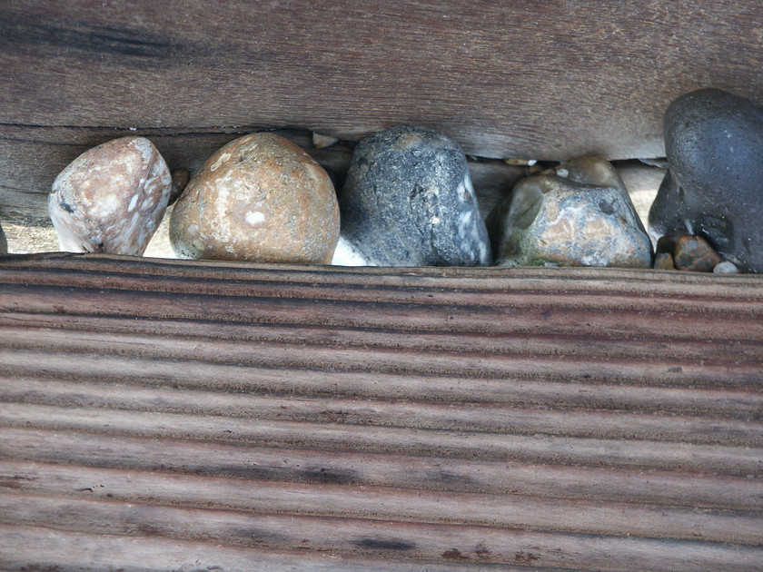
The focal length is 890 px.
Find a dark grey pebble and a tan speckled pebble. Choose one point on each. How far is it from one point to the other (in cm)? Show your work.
Dark grey pebble: pixel (411, 203), depth ≈ 31.0 cm
Tan speckled pebble: pixel (257, 205), depth ≈ 28.9 cm
Offset in the image plane ≈ 5.0 cm
Depth offset = 31.0 - 28.9 = 2.1 cm
Straight-line distance = √(offset in the image plane² + depth offset²) = √(5.0² + 2.1²) = 5.4 cm
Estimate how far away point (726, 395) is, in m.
0.273
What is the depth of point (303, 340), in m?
0.279
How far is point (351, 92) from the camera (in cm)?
30.4
